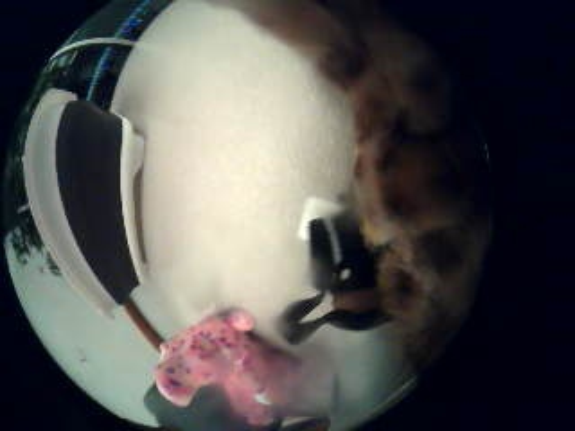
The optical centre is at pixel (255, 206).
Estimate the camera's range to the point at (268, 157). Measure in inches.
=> Estimated at 3.0 inches.
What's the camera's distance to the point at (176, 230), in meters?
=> The camera is 0.121 meters from the point at (176, 230).
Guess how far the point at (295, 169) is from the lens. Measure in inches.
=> 2.8 inches from the camera.
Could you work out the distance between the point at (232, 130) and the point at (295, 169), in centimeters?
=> Somewhere around 4.7 centimeters.
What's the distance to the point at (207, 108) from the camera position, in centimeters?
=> Somewhere near 8.4 centimeters.
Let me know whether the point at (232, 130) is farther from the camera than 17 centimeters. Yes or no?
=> No
